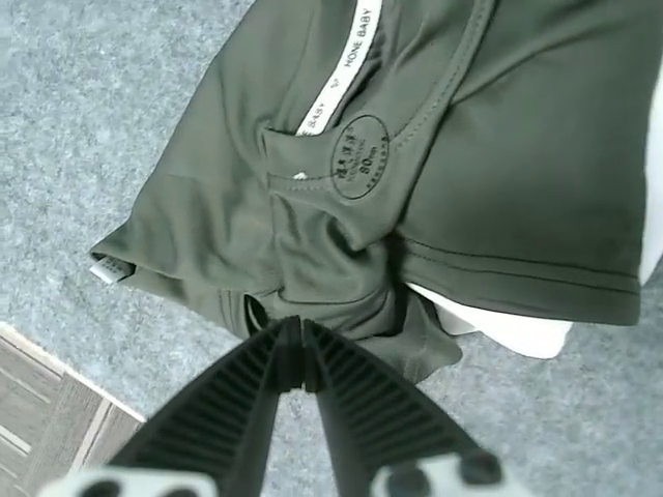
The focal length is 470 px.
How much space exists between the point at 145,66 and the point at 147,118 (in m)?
0.022

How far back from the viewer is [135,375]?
9.82 inches

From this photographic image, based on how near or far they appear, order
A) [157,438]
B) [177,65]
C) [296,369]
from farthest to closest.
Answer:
1. [177,65]
2. [296,369]
3. [157,438]

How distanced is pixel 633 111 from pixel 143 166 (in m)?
0.197

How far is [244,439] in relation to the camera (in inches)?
3.49

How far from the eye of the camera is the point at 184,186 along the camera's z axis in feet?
0.694

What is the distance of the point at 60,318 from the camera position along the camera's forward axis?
9.76 inches

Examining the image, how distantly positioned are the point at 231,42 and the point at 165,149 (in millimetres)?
56

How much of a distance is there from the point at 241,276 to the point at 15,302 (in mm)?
134

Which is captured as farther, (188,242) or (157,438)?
(188,242)

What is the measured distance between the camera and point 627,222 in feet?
0.513

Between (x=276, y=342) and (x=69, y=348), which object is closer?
(x=276, y=342)

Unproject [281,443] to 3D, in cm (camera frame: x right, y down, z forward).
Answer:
(-2.3, 11.0, 26.0)

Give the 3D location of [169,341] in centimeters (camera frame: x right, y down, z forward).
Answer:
(-8.0, 5.1, 24.7)

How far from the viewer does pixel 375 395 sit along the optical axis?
97 mm

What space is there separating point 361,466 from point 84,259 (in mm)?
203

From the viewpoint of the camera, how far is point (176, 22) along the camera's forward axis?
20.5cm

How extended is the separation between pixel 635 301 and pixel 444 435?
107 millimetres

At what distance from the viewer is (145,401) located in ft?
0.826

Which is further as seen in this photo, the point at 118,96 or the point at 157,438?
the point at 118,96

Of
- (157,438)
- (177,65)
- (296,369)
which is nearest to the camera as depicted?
(157,438)

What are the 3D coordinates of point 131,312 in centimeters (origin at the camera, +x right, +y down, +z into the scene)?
(-9.9, 3.5, 24.5)

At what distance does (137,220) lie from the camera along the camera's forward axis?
0.723 feet
